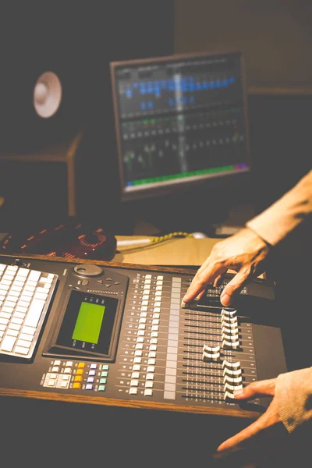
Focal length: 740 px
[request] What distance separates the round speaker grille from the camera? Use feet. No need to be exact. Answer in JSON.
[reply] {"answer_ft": 6}
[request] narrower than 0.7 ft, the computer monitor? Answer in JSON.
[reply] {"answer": false}
